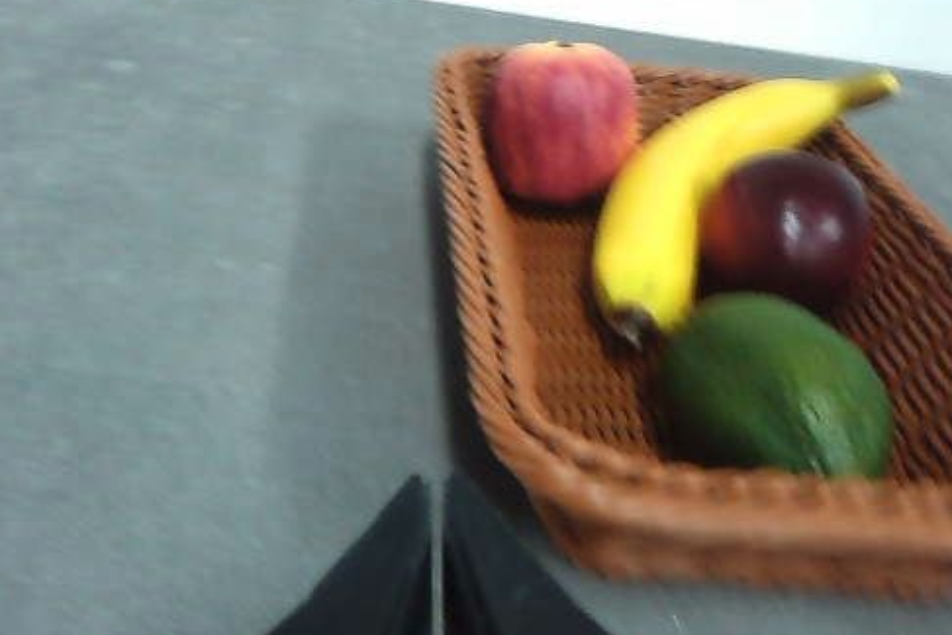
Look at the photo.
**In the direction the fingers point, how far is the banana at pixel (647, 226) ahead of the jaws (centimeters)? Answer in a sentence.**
The forward distance from the fingertips along the tool axis to the banana at pixel (647, 226) is 22.6 centimeters.

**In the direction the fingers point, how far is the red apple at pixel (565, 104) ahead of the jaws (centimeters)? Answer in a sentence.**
The forward distance from the fingertips along the tool axis to the red apple at pixel (565, 104) is 27.8 centimeters.

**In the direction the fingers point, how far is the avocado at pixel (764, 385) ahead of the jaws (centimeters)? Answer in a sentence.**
The forward distance from the fingertips along the tool axis to the avocado at pixel (764, 385) is 12.2 centimeters.

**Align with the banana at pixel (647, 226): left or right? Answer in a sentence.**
To bring the tool in line with the banana at pixel (647, 226), nudge it right.

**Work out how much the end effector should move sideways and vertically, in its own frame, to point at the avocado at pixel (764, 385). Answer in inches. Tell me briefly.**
Go 3.6 inches to the right and 1.7 inches down.

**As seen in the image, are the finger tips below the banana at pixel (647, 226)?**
Yes.

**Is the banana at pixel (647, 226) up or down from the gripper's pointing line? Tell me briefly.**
Shift down.

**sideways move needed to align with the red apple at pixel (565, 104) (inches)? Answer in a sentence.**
The TCP must translate sideways to align with the red apple at pixel (565, 104), by 2.1 inches to the right.

